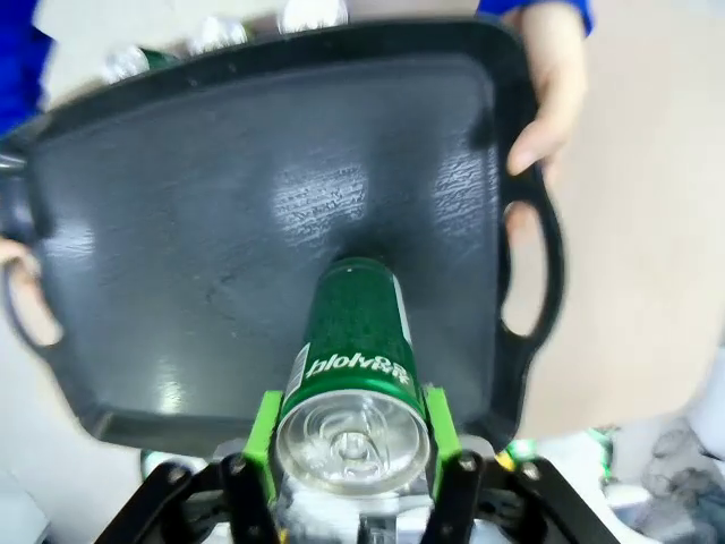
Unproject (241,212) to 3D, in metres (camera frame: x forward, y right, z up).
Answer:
(0.302, -0.093, 0.052)

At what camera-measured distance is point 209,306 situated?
33.0 cm

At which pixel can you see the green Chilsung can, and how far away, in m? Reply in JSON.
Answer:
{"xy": [352, 328], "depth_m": 0.149}

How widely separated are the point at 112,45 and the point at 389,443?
52.6 centimetres

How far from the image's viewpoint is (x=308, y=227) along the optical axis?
0.302 metres

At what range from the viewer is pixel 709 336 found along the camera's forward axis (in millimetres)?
462

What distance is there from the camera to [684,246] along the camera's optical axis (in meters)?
0.417

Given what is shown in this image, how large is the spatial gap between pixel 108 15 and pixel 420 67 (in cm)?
41.0

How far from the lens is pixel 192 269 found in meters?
0.320

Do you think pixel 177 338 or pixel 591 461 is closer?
pixel 177 338

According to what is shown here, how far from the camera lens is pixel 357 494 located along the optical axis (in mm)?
117

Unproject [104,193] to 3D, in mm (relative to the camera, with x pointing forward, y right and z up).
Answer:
(303, -224, 76)

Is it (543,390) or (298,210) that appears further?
(543,390)

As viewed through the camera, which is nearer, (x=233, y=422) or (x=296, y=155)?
(x=296, y=155)

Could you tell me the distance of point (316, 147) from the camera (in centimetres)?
28.2

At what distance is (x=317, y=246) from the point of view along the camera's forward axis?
30.7 centimetres

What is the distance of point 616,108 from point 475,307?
0.291 m
